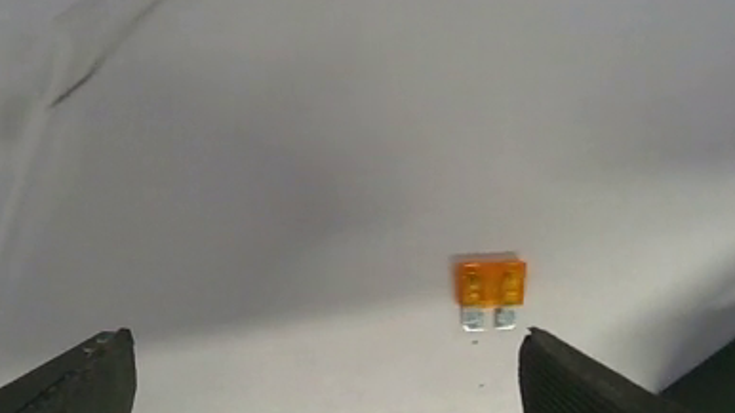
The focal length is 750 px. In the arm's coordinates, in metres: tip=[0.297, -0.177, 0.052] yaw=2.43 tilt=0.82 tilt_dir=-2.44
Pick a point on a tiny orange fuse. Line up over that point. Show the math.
Tiny orange fuse: at (488, 280)
Going straight down, the gripper lands at: (274, 307)
Gap right in the picture ≈ 0.057 m
Gap up in the picture ≈ 0.006 m
Picture right, in the arm's axes = (cos(yaw), sin(yaw)) = (cos(2.43), sin(2.43)) = (-0.757, 0.653)
Picture up, in the arm's axes = (-sin(yaw), cos(yaw)) = (-0.653, -0.757)
Move = gap right * picture right + gap up * picture up = 0.057 * (-0.757, 0.653) + 0.006 * (-0.653, -0.757) = (-0.047, 0.033) m
Goal = tip + move = (0.297, -0.177) + (-0.047, 0.033) = (0.250, -0.144) m
Distance to move = sqrt((-0.047)^2 + 0.033^2) = 0.057 m
Already lined up (within 0.02 m)? 0.057 >= 0.02, so no
